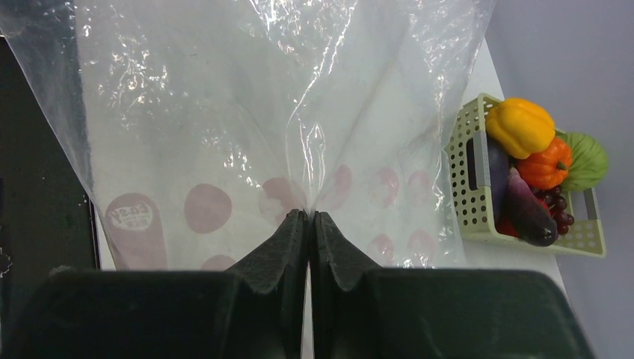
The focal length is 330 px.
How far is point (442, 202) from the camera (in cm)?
44.9
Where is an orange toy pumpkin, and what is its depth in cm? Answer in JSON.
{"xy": [542, 170], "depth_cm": 47.7}
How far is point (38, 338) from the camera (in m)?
0.03
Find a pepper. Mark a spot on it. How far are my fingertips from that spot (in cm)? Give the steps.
Where the fingertips would meet: pixel (308, 218), depth: about 14.9 cm
Pepper: pixel (520, 123), depth: about 44.3 cm
Ahead = object depth - fingertip depth = 44.3 - 14.9 = 29.4 cm
Right of the fingertips: about 28.7 cm
Down from the fingertips: about -9.4 cm
Straight-line distance = sqrt(ahead^2 + right^2 + down^2) = sqrt(29.4^2 + 28.7^2 + (-9.4)^2) = 42.1 cm
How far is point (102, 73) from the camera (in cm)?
24.4
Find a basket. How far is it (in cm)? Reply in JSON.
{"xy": [582, 242], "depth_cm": 54.6}
